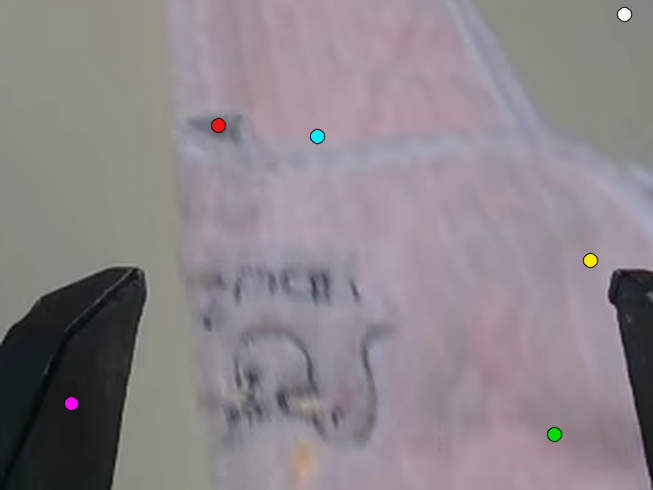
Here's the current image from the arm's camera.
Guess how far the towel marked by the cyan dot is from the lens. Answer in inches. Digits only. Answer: 10.4
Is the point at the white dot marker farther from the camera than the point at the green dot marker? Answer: yes
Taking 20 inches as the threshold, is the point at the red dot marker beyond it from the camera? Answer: no
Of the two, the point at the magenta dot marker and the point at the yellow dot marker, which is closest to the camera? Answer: point at the magenta dot marker
